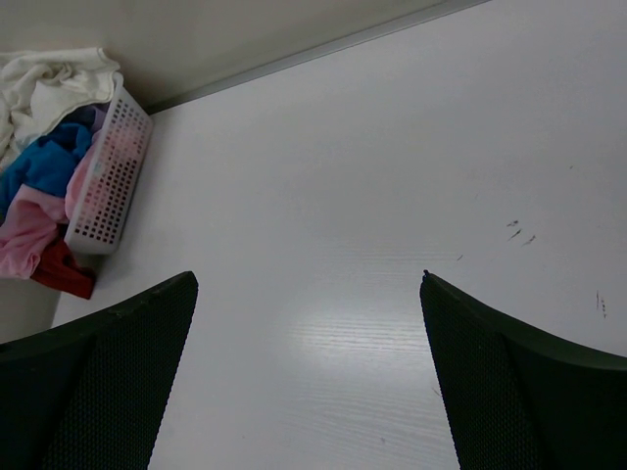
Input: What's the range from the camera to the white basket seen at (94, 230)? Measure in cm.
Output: About 63.5 centimetres
